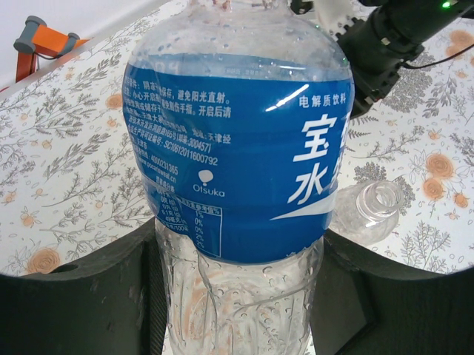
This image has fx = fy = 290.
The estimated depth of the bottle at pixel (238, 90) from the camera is 5 cm.
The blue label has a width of 5 cm.
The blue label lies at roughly 6 cm from the camera.
